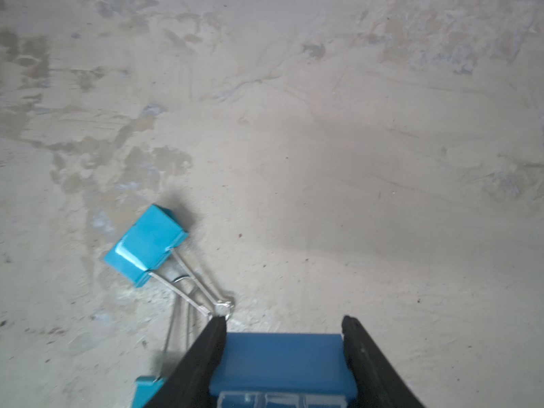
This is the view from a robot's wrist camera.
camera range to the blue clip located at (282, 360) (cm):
7.7
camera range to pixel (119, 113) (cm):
22.2
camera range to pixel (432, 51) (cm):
20.7
